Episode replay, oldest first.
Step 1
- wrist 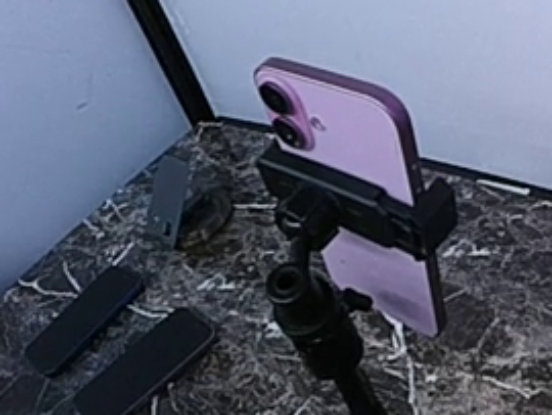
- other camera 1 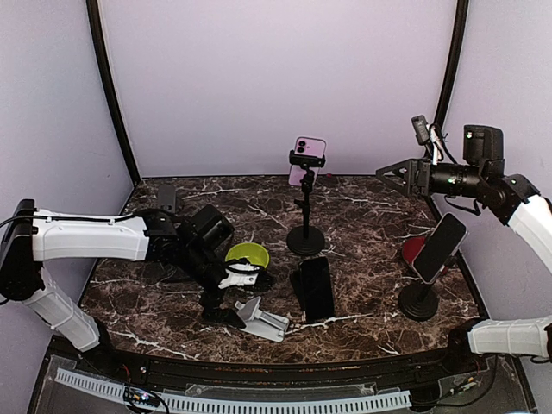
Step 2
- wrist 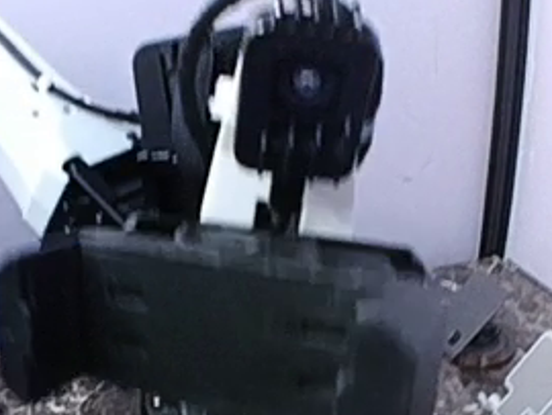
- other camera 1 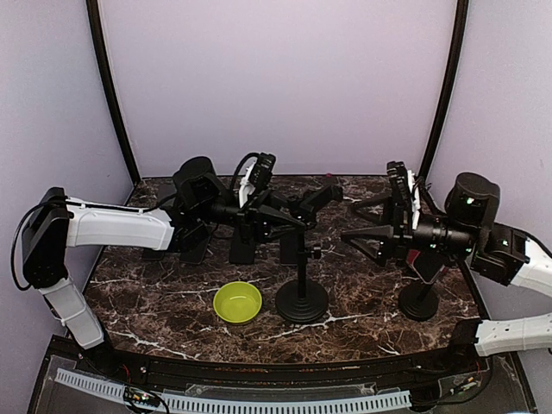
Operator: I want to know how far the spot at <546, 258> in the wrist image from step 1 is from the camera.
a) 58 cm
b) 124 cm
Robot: a
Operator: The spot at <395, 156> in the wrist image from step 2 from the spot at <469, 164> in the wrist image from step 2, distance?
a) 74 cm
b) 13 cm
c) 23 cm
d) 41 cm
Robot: b
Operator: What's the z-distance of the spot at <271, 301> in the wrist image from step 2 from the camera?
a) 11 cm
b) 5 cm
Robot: a
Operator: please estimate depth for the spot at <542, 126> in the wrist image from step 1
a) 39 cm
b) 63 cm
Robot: b
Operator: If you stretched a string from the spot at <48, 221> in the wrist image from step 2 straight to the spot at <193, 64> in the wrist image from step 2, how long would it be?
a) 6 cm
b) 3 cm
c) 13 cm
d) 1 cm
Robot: c
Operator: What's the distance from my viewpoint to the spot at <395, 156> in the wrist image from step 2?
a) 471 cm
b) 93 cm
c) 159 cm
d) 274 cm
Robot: b
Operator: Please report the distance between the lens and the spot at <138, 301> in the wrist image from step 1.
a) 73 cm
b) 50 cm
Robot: a
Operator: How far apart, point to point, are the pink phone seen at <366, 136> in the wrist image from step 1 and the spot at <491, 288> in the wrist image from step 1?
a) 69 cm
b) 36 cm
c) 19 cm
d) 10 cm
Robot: b
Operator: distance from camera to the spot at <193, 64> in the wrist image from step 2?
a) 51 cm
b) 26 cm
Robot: b
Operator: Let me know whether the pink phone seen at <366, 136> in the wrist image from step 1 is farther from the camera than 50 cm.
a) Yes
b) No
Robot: b
